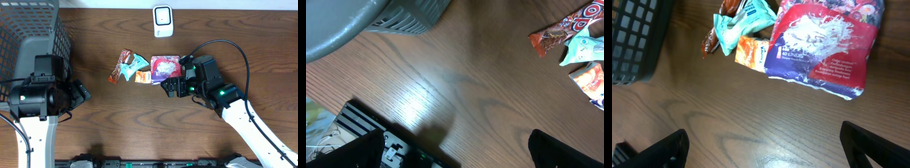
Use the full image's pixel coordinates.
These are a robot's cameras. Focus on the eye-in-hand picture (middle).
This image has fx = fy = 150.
**Question:** What is the lateral distance, with direction, from the gripper tips to the brown-red candy bar at (562, 30) in millimeters?
**Answer:** right 210 millimeters

**Question:** In the wrist camera, up or down from the end effector centerline, how far is the brown-red candy bar at (562, 30) in millimeters?
**Answer:** up 37 millimeters

**Question:** How far past the fingertips, in the pointing direction, is the brown-red candy bar at (562, 30) in millimeters?
**Answer:** around 243 millimeters

